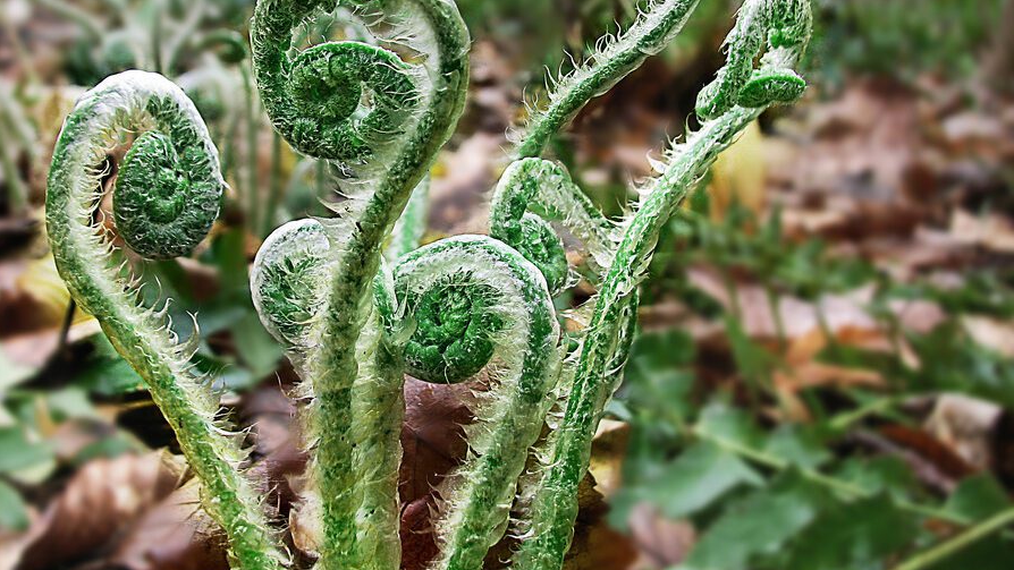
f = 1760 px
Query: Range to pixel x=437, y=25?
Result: Approximately 30.9cm.
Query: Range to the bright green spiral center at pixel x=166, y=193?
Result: Approximately 32.5cm.
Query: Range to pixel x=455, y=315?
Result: Approximately 32.7cm.
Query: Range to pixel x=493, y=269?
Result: Approximately 32.3cm.
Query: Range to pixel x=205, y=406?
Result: Approximately 33.8cm.
